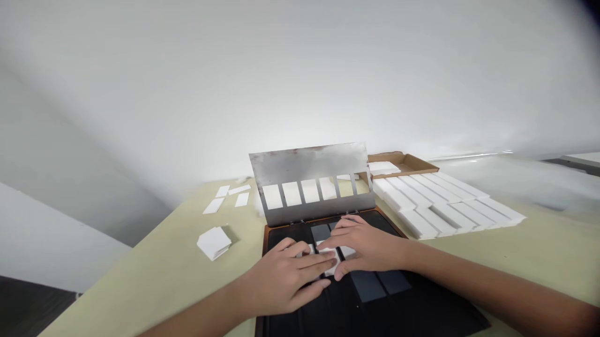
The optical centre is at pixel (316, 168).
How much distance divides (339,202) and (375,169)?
0.308m

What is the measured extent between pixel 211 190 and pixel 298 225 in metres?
0.409

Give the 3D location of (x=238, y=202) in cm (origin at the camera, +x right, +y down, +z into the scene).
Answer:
(-25.7, 15.1, 49.1)

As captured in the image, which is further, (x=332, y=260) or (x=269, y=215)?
(x=269, y=215)

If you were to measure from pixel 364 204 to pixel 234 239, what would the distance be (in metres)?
0.340

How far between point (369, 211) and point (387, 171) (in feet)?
0.896

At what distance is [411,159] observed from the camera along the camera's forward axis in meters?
0.627

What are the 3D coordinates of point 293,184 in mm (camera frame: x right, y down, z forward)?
(-56, 53, 362)

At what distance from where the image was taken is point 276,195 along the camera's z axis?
0.356 meters

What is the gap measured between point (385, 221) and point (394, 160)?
395 mm

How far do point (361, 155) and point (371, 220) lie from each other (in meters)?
0.226

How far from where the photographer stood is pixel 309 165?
1.185 feet

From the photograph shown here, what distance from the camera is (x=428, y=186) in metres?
0.442

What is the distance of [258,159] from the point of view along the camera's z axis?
0.338m

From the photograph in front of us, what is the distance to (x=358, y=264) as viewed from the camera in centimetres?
24.7

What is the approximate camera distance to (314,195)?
0.374 m

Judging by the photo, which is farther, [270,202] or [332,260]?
[270,202]

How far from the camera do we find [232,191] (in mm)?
550

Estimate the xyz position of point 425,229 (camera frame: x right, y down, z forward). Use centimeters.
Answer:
(24.3, 18.3, 33.0)

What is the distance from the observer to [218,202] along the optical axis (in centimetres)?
49.3
